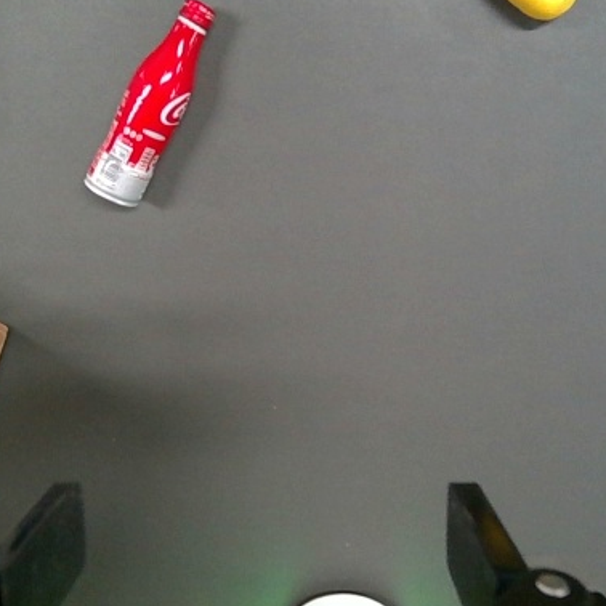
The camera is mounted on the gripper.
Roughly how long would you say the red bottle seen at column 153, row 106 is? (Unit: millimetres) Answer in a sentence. The longest side of the red bottle seen at column 153, row 106 is approximately 187 millimetres.
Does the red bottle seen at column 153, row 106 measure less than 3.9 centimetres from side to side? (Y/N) N
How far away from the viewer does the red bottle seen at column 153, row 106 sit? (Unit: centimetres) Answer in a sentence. The range from the camera to the red bottle seen at column 153, row 106 is 52.9 centimetres.
